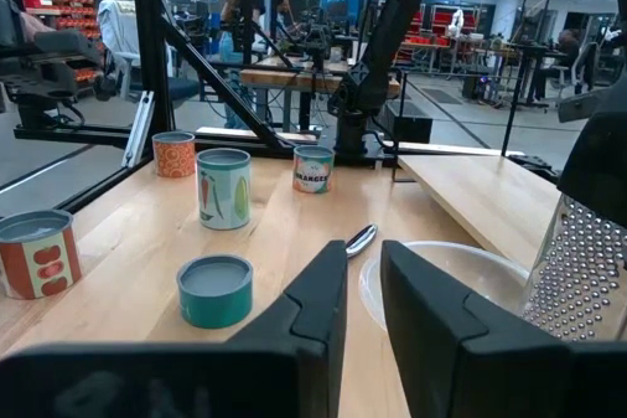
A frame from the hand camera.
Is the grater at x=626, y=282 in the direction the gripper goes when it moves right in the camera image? yes
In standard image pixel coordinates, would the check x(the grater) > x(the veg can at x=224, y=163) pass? yes
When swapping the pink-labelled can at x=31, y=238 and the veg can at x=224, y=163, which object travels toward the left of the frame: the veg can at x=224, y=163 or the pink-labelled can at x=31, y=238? the veg can
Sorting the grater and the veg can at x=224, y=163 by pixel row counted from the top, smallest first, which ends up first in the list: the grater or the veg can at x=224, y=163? the veg can
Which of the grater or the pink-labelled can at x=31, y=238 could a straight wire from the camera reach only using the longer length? the pink-labelled can
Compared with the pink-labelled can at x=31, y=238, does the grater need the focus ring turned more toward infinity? no
